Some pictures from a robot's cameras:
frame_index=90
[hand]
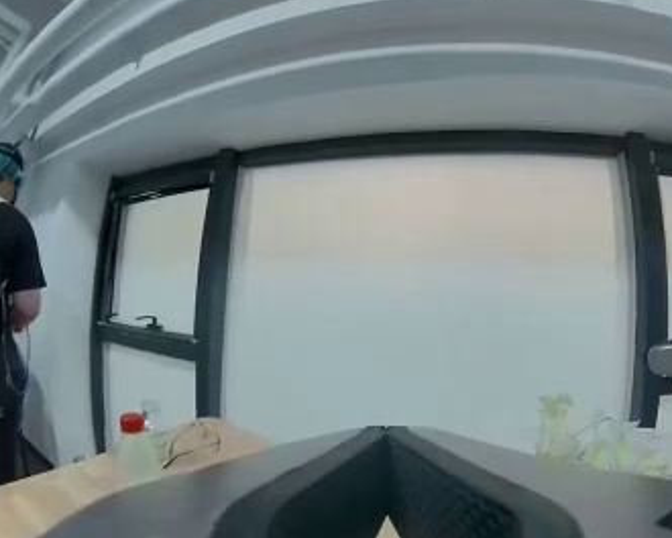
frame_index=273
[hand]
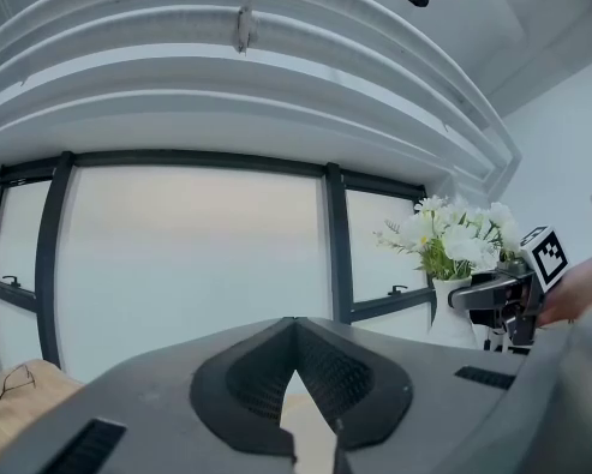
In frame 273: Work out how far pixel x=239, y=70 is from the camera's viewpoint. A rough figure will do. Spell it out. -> sixty centimetres
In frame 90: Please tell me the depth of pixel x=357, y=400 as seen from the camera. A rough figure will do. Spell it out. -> one hundred five centimetres
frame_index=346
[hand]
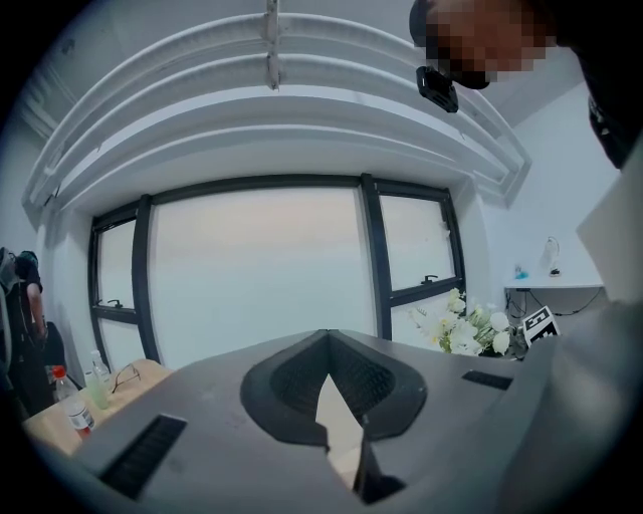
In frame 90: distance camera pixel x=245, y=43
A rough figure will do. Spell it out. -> ninety-five centimetres
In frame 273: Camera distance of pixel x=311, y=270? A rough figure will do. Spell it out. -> ninety-eight centimetres
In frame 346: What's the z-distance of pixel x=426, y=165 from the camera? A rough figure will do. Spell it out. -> eighty-four centimetres
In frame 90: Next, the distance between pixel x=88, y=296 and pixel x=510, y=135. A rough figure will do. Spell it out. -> two hundred fourteen centimetres
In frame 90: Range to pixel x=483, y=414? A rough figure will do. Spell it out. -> eighty-nine centimetres
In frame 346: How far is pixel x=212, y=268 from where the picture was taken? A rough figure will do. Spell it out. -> eighty centimetres
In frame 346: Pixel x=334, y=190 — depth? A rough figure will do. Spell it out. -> one hundred one centimetres
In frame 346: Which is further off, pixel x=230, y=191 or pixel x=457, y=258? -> pixel x=457, y=258
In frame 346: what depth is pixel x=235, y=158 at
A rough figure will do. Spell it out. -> sixty-six centimetres
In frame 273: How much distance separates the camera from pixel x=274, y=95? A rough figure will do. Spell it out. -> seventy-three centimetres
